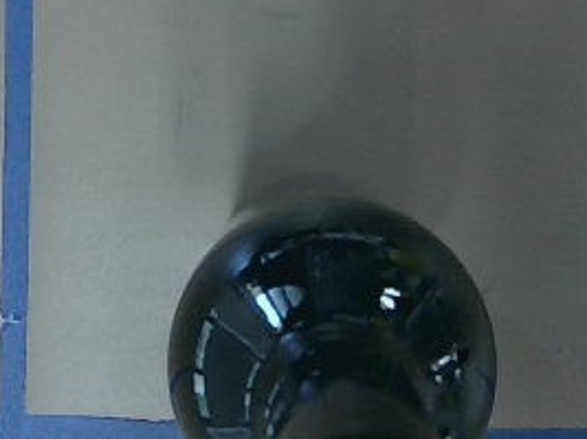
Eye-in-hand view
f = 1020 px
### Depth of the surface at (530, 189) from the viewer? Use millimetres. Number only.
374

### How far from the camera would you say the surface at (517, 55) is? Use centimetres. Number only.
36.9

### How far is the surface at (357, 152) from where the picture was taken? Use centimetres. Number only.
37.2

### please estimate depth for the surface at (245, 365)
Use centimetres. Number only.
21.4

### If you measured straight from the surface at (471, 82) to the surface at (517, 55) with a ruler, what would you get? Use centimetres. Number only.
1.9

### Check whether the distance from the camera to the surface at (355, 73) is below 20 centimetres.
No

